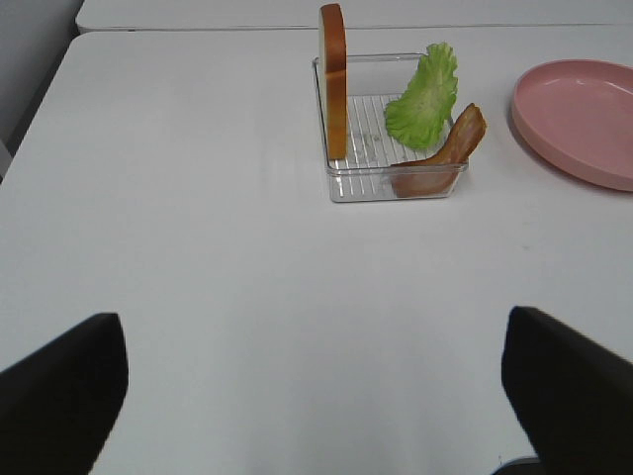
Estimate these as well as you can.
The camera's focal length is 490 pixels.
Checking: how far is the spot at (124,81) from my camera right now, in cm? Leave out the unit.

61.0

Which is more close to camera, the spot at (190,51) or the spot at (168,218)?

spot at (168,218)

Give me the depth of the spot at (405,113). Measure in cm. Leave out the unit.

56.0

